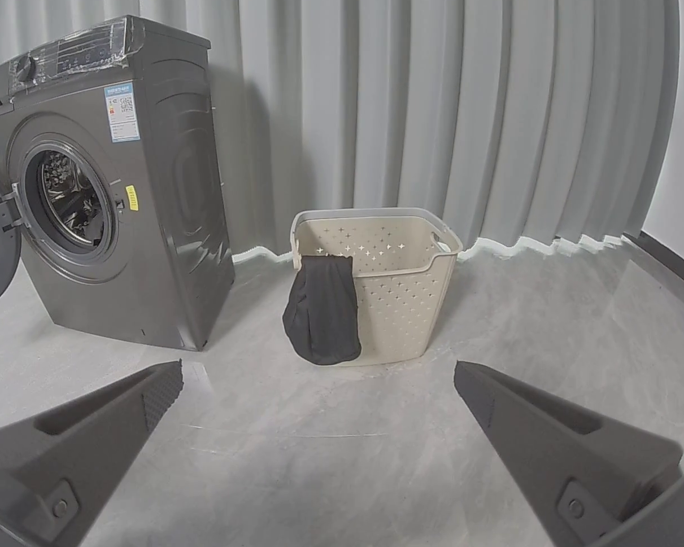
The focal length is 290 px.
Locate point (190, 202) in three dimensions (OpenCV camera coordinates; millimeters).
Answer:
(-385, -172, 671)

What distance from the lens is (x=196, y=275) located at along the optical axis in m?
0.735

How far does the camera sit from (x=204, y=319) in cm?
80.9

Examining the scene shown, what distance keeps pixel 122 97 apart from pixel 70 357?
80.6 cm

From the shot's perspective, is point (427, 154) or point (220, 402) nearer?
point (220, 402)

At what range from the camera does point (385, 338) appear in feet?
2.429

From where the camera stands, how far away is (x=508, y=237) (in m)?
1.284

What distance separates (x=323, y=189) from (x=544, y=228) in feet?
3.561

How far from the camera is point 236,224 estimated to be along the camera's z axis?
115.0cm

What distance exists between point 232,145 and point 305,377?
0.837 metres

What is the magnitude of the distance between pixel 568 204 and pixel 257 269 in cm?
149.1

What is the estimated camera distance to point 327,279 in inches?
22.48

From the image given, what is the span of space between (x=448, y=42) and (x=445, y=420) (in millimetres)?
1142

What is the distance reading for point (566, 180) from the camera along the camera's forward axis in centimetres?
111.3

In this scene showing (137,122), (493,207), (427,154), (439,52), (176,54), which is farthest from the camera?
(493,207)

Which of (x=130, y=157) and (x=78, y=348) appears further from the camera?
(x=78, y=348)

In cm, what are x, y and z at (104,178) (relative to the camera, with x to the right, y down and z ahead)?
(-50.5, -18.5, 48.2)

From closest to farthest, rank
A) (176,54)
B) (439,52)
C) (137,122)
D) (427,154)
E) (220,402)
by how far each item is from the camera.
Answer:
(137,122) < (176,54) < (220,402) < (439,52) < (427,154)

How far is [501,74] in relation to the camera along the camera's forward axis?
86.0cm

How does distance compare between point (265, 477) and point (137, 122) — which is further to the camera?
point (265, 477)

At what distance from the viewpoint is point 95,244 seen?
2.019 ft

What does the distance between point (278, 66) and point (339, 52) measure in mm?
213

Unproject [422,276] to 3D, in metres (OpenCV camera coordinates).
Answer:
(0.178, 0.010, 0.646)
